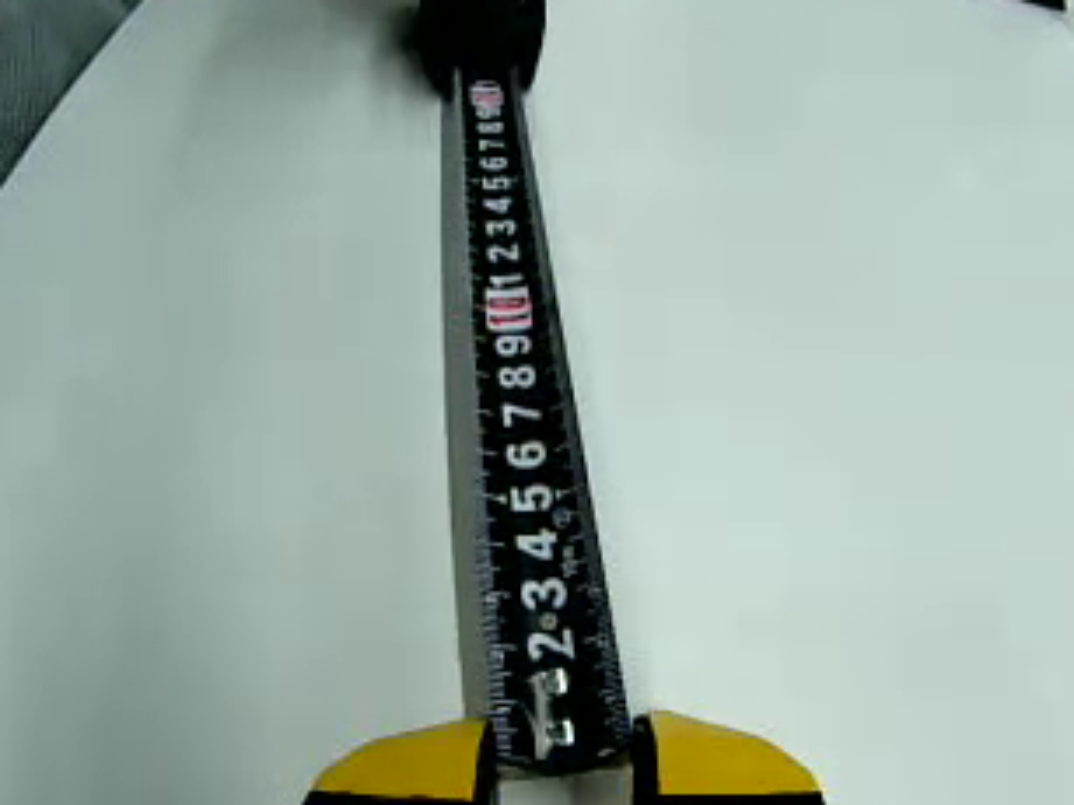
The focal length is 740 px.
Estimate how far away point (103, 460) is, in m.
0.153
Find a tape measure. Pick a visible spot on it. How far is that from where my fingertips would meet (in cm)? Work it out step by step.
Where the fingertips would meet: pixel (591, 692), depth ≈ 12.5 cm
Tape measure: pixel (533, 568), depth ≈ 13.3 cm
Ahead = object depth − fingertip depth = 13.3 − 12.5 = 0.8 cm
Right of the fingertips ≈ -1.1 cm
Down from the fingertips ≈ -2.2 cm
Total distance = √(ahead² + right² + down²) = √(0.8² + (-1.1)² + (-2.2)²) = 2.6 cm
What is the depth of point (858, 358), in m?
0.185
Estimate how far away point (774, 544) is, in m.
0.151
